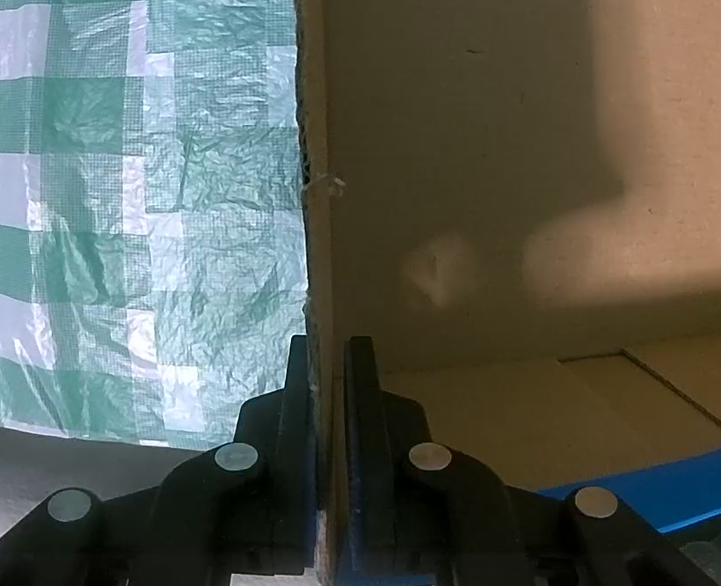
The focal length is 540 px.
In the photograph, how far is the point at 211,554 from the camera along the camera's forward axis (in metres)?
0.065

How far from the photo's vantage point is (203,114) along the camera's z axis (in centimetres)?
18.2

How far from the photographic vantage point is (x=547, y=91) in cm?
18.7

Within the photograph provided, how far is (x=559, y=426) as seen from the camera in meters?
0.163

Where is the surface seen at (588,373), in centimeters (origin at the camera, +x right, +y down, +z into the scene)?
(9.0, 3.4, 20.0)

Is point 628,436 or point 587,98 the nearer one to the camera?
point 628,436

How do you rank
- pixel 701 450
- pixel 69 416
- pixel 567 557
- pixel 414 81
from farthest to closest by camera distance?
pixel 69 416 → pixel 414 81 → pixel 701 450 → pixel 567 557

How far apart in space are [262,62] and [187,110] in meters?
0.033

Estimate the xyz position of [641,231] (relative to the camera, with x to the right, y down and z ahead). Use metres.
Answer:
(0.119, -0.022, 0.205)

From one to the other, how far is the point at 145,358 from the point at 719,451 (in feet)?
0.672

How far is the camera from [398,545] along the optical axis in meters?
0.074

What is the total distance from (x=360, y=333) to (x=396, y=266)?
29 mm

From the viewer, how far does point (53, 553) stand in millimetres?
59

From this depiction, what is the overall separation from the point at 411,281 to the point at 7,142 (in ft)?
0.560

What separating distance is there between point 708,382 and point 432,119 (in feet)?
0.490

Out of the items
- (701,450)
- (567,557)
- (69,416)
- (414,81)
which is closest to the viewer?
(567,557)

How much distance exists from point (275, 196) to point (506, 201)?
87 millimetres

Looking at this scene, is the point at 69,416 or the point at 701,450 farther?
the point at 69,416

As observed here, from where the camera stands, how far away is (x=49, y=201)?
0.606 feet

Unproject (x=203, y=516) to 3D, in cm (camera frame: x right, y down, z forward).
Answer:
(-2.2, 3.3, 7.0)

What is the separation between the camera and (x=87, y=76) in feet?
0.569

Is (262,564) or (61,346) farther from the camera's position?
(61,346)

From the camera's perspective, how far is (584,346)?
0.216m
